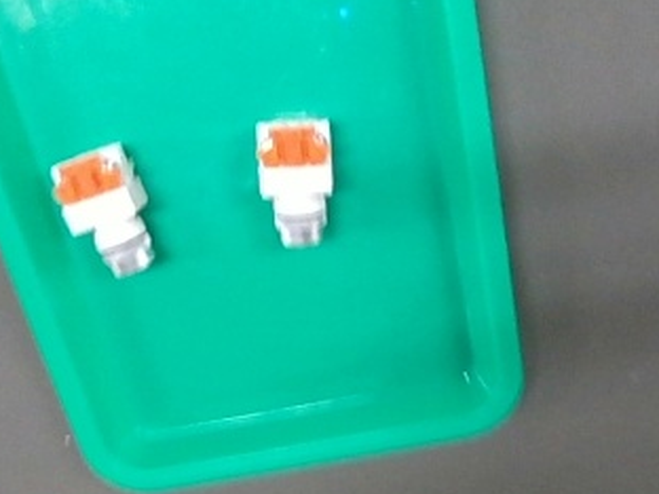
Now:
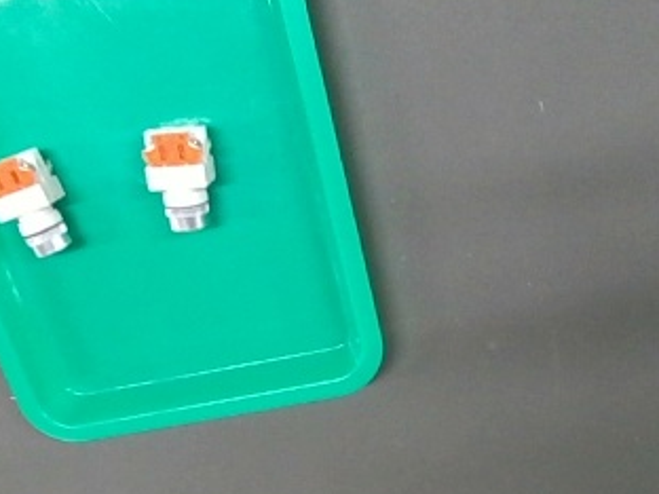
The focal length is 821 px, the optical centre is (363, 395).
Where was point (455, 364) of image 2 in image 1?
[591, 398]
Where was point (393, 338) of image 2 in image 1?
[530, 370]
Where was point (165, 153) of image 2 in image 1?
[284, 150]
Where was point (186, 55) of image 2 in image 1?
[309, 35]
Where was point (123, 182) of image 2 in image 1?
[220, 187]
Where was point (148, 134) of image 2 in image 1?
[263, 127]
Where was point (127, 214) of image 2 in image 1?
[223, 225]
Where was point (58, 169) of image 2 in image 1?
[141, 170]
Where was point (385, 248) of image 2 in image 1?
[525, 265]
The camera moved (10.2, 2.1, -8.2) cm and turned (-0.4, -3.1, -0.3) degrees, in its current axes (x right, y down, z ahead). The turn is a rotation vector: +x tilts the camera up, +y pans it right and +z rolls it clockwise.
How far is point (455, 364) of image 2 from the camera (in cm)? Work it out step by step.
In image 1: (591, 398)
Lens distortion: small
With the camera's turn undone = (591, 398) rotated by (0.4, 3.1, 0.3) degrees = (640, 394)
Parallax in x = 640 - 455 = 185 px
Pixels from centre = 640 - 363 = 277 px
Depth = (focal length * move right - pixels from centre * move ahead) / parallax = (821 * 10.2 - 277 * (-8.2)) / 185 = (8374.2 - (-2271.4)) / 185 = 10645.6 / 185 = 57.5 cm
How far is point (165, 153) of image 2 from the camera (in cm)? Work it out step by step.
In image 1: (284, 150)
Lens distortion: small
With the camera's turn undone = (284, 150) rotated by (0.4, 3.1, 0.3) degrees = (330, 144)
Parallax in x = 330 - 165 = 165 px
Pixels from centre = 330 - 363 = -33 px
Depth = (focal length * move right - pixels from centre * move ahead) / parallax = (821 * 10.2 - (-33) * (-8.2)) / 165 = (8374.2 - 270.6) / 165 = 8103.6 / 165 = 49.1 cm
